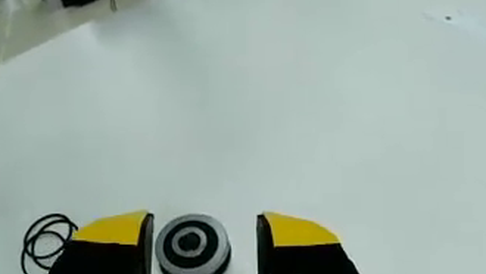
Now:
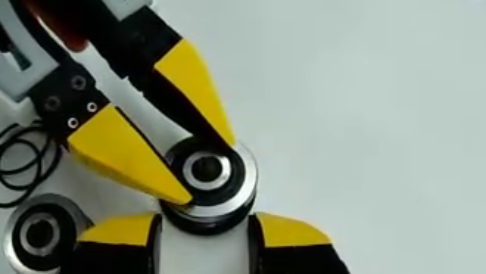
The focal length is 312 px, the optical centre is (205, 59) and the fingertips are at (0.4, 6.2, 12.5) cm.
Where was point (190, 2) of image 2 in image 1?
[178, 85]
